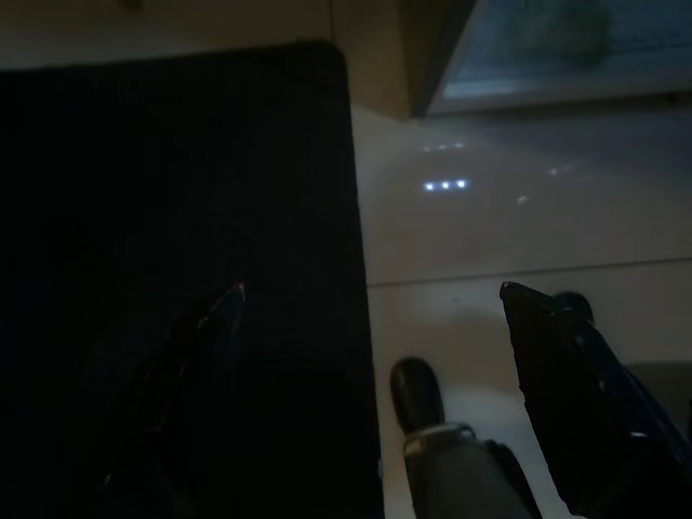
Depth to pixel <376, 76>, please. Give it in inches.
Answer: 26.2 inches
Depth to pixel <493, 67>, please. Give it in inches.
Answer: 19.8 inches
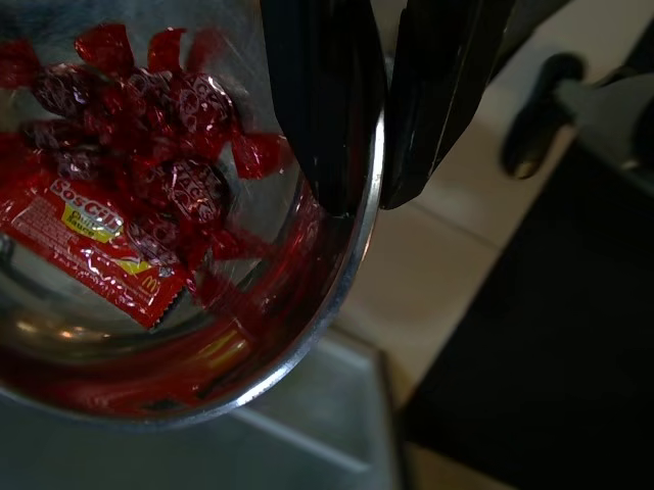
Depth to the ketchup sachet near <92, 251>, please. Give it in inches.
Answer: 5.9 inches
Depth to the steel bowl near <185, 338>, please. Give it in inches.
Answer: 6.0 inches
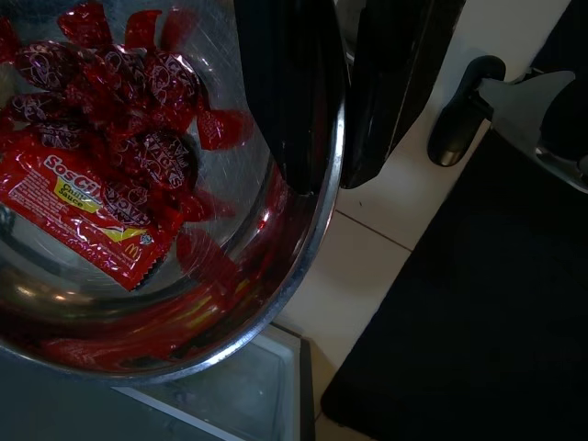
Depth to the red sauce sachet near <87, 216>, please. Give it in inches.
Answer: 6.6 inches
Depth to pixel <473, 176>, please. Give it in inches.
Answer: 24.4 inches
